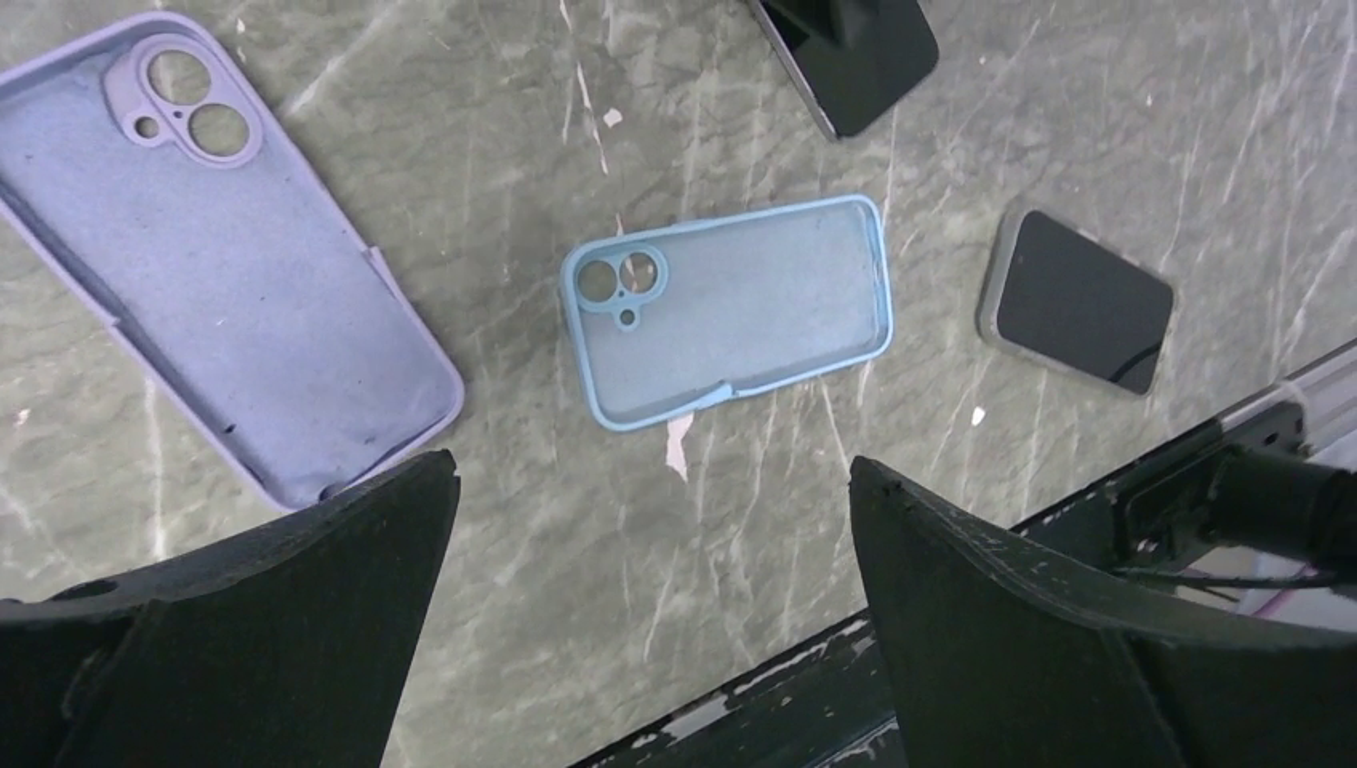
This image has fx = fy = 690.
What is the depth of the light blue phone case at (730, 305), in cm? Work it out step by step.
Actual size ~ 7.7 cm
Opposite edges: (712, 219), (750, 394)
Size in the image = sqrt((750 - 712)**2 + (394 - 219)**2) = 179 px
Depth = focal length * actual size / size in the image = 690 * 7.7 / 179 = 29.7 cm
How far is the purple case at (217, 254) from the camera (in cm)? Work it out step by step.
Actual size ~ 7.7 cm
Opposite edges: (114, 334), (317, 178)
Size in the image = sqrt((317 - 114)**2 + (334 - 178)**2) = 256 px
Depth = focal length * actual size / size in the image = 690 * 7.7 / 256 = 20.8 cm
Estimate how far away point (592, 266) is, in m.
0.27
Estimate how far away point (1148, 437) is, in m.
0.43
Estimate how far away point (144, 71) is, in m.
0.21
